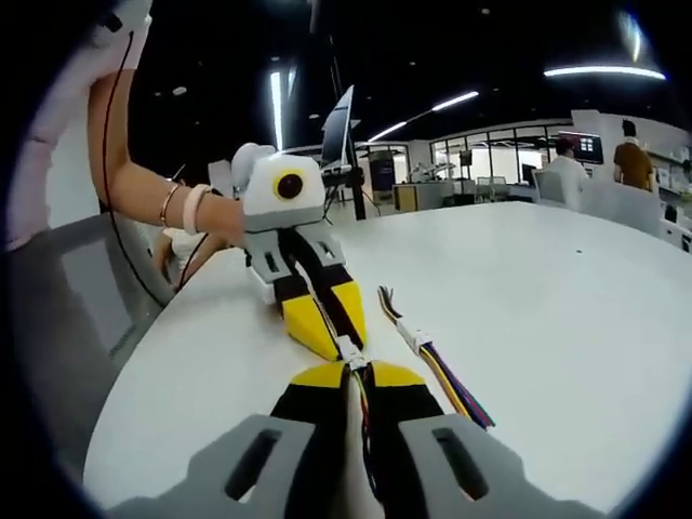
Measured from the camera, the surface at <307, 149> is 5407 millimetres away.
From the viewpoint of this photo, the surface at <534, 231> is 368 millimetres away.
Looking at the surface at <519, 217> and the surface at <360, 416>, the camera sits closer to the surface at <360, 416>.
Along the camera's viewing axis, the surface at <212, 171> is 4209 millimetres out.
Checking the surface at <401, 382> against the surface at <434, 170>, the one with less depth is the surface at <401, 382>.
